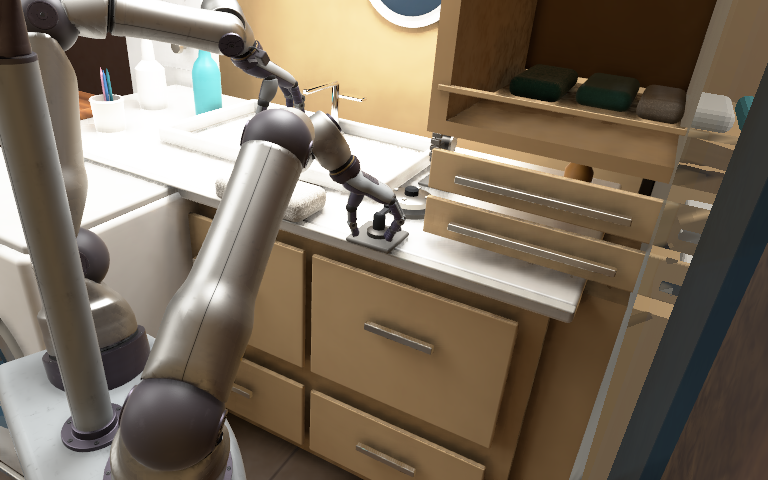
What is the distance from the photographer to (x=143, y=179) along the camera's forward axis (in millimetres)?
1494

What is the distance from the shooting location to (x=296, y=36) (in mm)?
2393

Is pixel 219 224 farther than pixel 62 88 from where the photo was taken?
No

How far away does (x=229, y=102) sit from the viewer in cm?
219.3

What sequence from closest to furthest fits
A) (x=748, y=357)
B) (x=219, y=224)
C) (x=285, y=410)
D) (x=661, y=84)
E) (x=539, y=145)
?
(x=748, y=357) < (x=219, y=224) < (x=539, y=145) < (x=661, y=84) < (x=285, y=410)

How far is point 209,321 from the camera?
2.023 ft

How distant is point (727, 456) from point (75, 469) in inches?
31.02

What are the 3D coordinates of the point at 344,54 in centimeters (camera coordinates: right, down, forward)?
(-16.5, -77.6, 232.1)

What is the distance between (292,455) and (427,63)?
1511mm

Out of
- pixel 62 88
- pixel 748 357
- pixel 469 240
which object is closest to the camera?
pixel 748 357

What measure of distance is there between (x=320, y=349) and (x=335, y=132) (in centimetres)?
69.0

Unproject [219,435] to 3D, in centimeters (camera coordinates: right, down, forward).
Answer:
(-18.8, 22.4, 63.6)

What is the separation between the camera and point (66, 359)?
72.6cm

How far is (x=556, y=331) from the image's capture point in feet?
4.037

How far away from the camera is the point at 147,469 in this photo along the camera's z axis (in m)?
0.628

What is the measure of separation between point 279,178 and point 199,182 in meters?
0.848

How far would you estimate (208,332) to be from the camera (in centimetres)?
61.4

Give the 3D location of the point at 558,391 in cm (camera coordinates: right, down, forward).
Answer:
(40.6, 35.2, 129.0)

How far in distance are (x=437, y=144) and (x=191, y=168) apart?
2.271 feet

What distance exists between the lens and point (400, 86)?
2260mm

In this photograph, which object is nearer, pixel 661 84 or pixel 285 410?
pixel 661 84

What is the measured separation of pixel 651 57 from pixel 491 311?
2.746 ft
